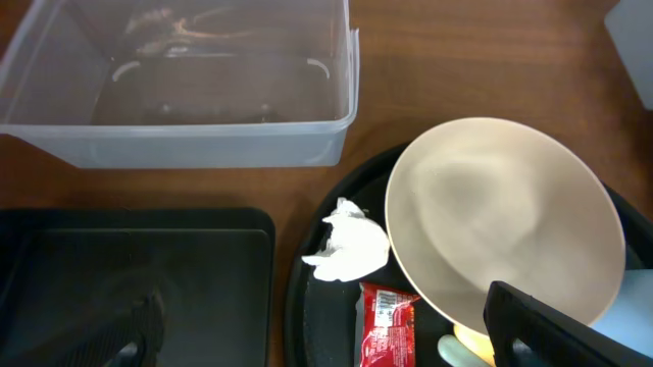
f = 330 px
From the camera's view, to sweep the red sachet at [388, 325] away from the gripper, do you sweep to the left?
No
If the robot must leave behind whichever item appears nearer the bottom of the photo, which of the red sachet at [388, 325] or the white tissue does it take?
The white tissue
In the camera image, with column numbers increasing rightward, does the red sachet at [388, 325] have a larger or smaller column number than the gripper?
Larger
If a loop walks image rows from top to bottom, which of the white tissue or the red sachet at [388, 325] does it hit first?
The white tissue
